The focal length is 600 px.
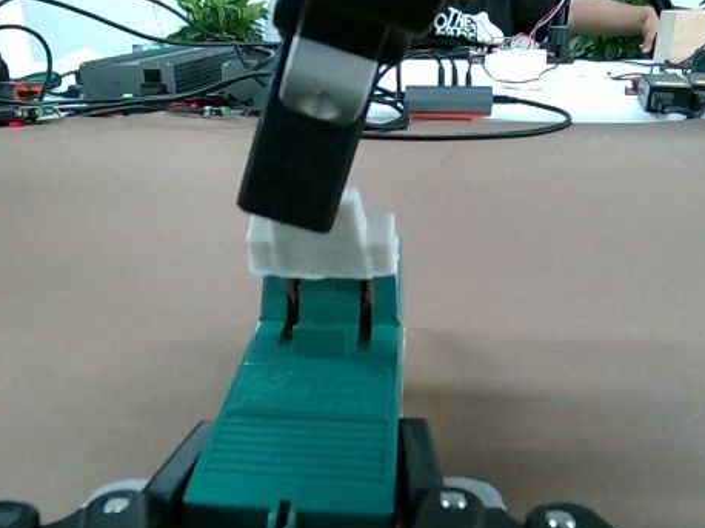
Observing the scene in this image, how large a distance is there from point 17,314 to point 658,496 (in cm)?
24.9

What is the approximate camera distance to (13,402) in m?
0.202

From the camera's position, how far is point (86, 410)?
198mm

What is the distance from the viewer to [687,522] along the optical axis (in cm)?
15.1

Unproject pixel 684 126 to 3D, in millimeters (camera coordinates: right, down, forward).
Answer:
(316, -130, 557)

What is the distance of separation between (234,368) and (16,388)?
7.6 cm

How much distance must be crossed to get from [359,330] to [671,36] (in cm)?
115.4

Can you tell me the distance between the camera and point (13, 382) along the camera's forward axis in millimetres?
212

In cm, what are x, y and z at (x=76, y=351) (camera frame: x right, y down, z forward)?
(-10.6, 3.4, 23.0)

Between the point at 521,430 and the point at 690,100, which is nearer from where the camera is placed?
the point at 521,430

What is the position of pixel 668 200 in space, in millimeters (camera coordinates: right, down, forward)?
(199, -40, 371)

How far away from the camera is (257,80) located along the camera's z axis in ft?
2.155

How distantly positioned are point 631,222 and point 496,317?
145 mm

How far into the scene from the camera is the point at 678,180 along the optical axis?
41.0 centimetres

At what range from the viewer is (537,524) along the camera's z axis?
0.353ft

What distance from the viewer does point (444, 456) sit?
174mm

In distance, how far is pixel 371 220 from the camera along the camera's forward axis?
0.624 ft

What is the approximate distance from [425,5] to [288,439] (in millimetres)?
97

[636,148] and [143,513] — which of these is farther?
[636,148]

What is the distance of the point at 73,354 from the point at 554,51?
1170 millimetres

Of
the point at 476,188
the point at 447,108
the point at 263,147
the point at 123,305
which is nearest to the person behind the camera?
the point at 263,147

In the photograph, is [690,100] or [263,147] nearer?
[263,147]

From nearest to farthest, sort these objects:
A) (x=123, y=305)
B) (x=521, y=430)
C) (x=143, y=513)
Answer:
(x=143, y=513) < (x=521, y=430) < (x=123, y=305)
